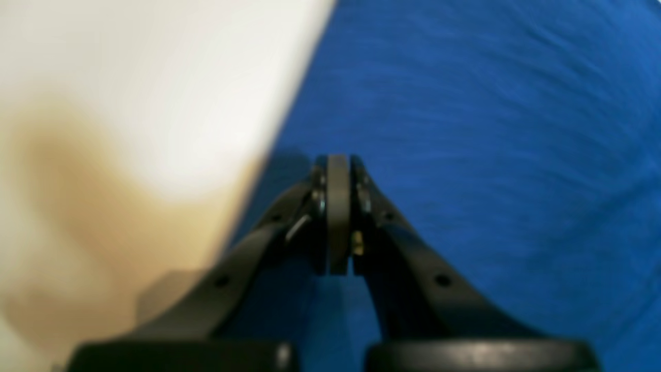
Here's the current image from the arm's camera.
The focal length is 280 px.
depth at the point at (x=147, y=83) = 14.3cm
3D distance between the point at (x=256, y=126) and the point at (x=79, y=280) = 10.7cm
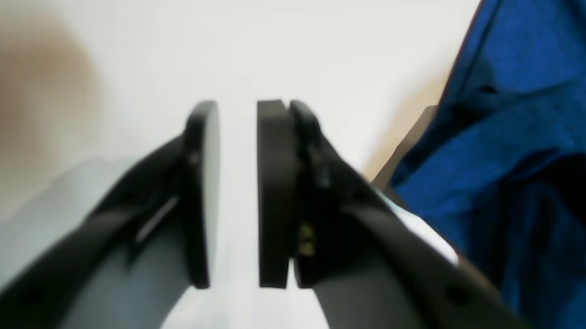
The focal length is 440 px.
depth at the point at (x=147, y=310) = 8.4cm
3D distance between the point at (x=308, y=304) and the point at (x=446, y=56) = 14.4cm
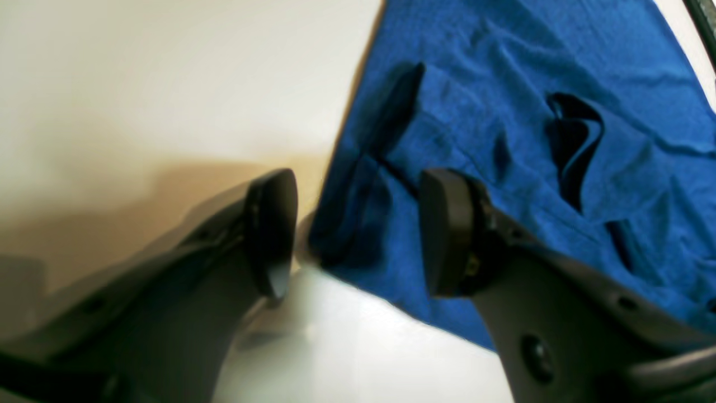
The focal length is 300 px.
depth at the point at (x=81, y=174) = 9.2cm
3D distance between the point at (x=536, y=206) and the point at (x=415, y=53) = 9.5cm
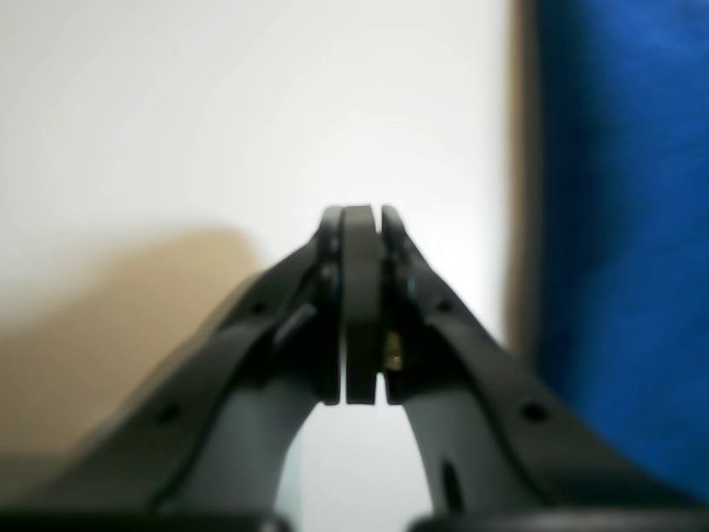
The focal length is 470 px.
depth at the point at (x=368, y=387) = 9.9cm
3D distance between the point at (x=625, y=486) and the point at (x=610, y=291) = 13.1cm
